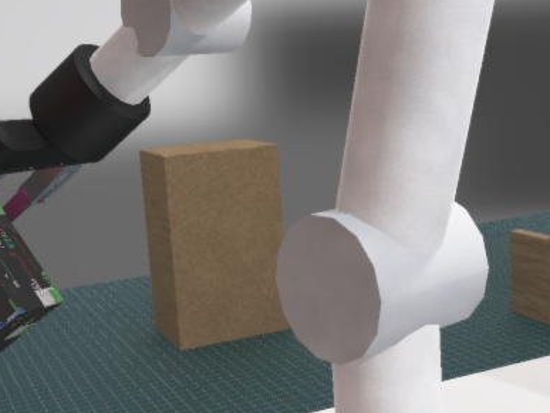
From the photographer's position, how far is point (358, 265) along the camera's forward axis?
1.095 feet

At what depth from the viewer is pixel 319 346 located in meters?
0.36

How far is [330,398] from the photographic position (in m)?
2.88

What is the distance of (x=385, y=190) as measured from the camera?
334 millimetres

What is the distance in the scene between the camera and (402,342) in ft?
1.15

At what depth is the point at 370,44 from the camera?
32.7 centimetres
